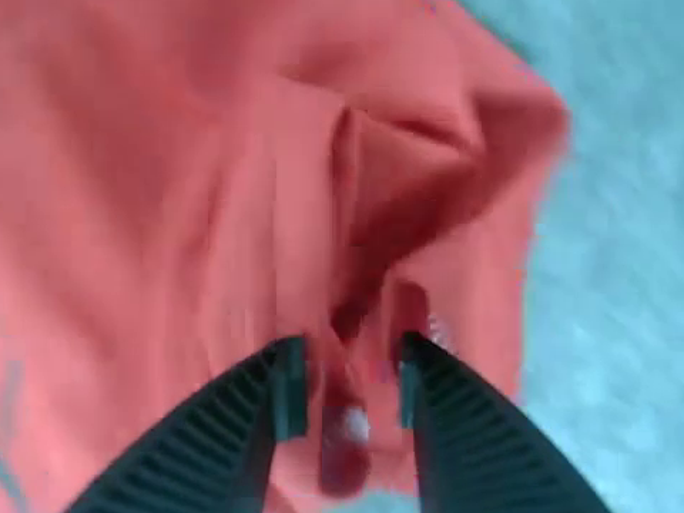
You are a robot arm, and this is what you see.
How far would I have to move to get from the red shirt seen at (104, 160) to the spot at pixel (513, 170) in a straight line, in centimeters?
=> 8.5 centimeters.
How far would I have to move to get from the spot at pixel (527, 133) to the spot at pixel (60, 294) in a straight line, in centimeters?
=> 10.7 centimeters.
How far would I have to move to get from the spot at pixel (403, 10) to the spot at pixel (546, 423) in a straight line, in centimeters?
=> 11.2 centimeters.
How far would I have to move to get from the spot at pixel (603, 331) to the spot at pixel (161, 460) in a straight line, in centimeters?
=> 11.4 centimeters.
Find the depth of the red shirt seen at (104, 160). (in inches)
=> 5.4 inches.
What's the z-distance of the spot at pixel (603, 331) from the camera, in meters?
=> 0.162 meters.
